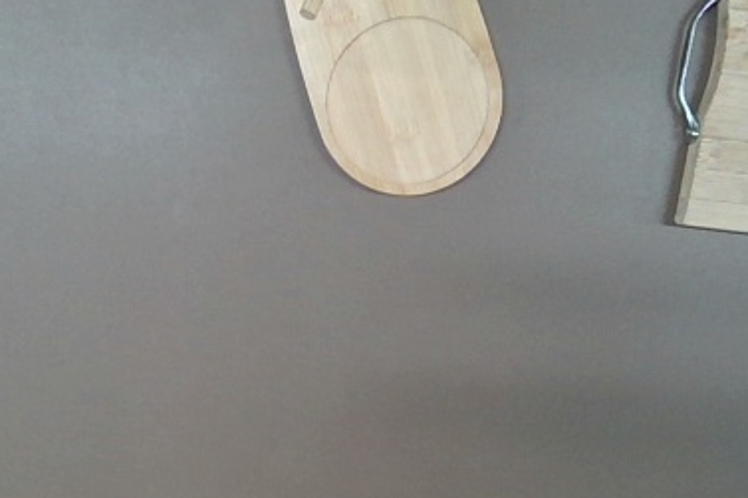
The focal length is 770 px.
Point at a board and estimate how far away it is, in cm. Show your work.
Pixel: (397, 62)
Edge pixels: (302, 68), (483, 16)
Apparent size = √((483 - 302)² + (68 - 16)²) = 188 px
Real size ≈ 13.5 cm
Distance = focal length · real size / apparent size = 770 · 13.5 / 188 = 55.3 cm
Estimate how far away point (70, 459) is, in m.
0.634
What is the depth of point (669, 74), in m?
0.562
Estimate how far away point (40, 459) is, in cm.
63.5
